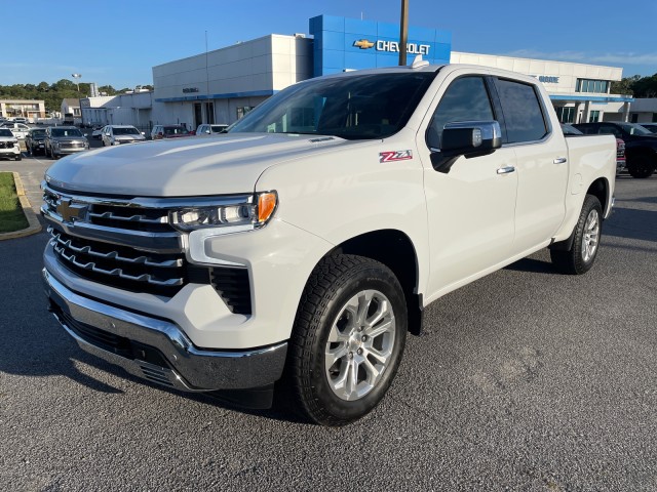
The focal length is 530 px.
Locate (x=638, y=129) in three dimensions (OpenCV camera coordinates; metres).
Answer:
(10.37, -3.90, 17.69)

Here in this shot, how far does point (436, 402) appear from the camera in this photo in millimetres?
3162

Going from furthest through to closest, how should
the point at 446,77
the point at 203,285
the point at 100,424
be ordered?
the point at 446,77, the point at 100,424, the point at 203,285

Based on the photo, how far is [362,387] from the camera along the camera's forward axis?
2949 millimetres

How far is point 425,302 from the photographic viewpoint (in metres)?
3.35

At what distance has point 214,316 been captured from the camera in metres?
2.32

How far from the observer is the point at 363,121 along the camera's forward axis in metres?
3.46

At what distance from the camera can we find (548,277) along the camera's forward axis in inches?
222

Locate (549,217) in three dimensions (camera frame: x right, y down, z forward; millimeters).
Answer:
(1921, -245, 4586)

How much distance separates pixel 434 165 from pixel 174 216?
64.0 inches

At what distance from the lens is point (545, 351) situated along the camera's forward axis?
12.7 feet

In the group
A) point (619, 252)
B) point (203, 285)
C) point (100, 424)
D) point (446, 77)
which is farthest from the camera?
point (619, 252)

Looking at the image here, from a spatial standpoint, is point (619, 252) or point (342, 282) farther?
point (619, 252)

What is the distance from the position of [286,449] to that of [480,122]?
2131 mm

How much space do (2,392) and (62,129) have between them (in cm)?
2804

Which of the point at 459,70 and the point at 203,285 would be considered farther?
the point at 459,70

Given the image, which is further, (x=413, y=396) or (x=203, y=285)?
(x=413, y=396)

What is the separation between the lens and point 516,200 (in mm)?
4012

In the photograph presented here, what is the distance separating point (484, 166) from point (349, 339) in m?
1.60

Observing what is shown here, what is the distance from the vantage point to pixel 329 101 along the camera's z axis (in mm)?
3840

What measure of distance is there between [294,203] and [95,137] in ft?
165

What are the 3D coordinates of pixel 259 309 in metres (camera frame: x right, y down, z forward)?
(-0.31, 0.28, 2.33)

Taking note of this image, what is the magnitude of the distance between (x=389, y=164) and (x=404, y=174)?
0.14 meters
